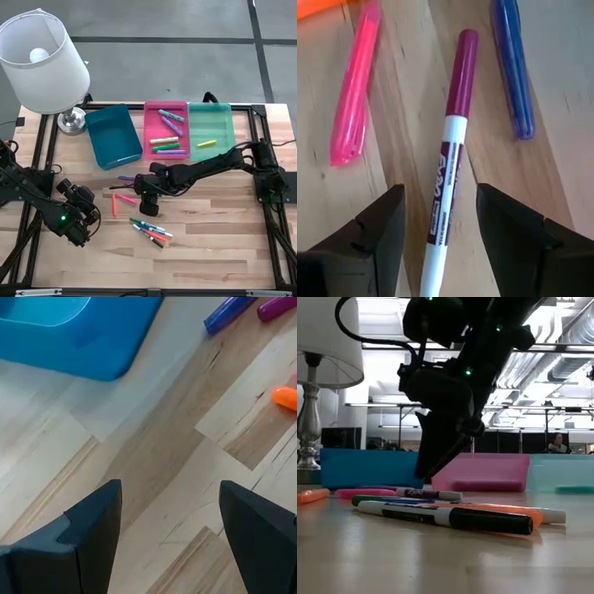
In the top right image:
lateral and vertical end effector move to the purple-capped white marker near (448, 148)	right 0 centimetres, up 1 centimetre
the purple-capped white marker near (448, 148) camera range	13 centimetres
